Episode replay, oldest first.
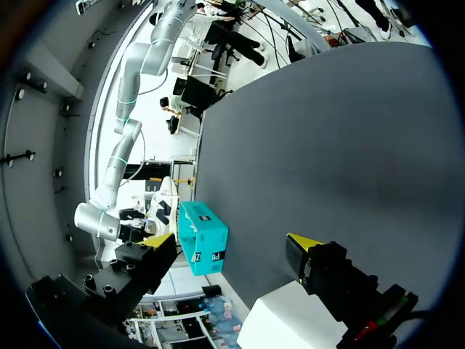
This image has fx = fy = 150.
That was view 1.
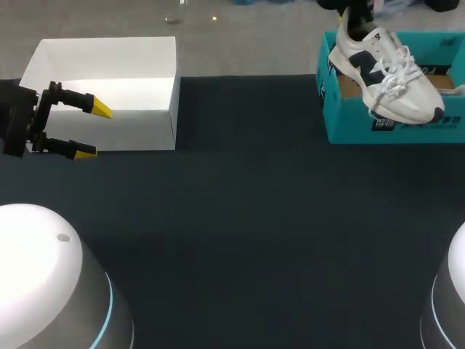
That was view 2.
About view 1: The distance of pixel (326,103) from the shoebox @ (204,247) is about 28.2 inches.
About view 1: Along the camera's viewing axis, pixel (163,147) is 121.4 inches out.
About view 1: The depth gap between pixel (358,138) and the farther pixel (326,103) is 2.7 inches.
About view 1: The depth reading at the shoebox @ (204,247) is 25.5 inches.
